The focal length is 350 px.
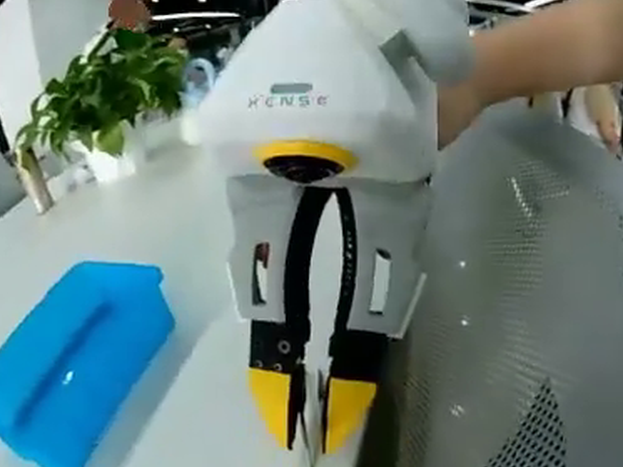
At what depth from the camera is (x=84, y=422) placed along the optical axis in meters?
0.168

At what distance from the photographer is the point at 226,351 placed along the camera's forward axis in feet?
0.789

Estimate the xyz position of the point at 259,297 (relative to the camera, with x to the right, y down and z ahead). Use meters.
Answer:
(-0.024, 0.029, 0.158)

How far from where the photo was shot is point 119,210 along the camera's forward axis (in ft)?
1.732

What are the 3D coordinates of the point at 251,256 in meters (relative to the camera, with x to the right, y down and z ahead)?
(-0.026, 0.010, 0.154)

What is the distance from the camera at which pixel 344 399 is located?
148 mm

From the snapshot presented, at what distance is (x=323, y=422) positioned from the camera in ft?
0.507

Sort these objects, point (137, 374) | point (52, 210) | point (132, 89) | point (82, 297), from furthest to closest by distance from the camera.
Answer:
point (52, 210) → point (132, 89) → point (82, 297) → point (137, 374)

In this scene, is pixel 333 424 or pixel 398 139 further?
pixel 333 424

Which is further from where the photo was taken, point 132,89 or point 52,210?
point 52,210

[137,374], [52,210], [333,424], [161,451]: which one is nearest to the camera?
[333,424]

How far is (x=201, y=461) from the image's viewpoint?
0.166 metres

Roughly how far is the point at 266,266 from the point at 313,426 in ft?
0.330

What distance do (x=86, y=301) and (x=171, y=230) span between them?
0.157 metres

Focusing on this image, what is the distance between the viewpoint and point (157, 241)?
407mm

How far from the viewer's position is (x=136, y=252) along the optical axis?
39.2cm

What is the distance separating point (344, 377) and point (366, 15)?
14.0cm

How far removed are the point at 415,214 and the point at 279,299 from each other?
68mm

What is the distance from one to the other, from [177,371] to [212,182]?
366 millimetres

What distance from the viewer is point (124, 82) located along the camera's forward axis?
575 millimetres

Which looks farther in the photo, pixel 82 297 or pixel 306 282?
pixel 82 297

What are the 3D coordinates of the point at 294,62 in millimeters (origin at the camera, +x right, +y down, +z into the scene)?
(-4, -45, 84)
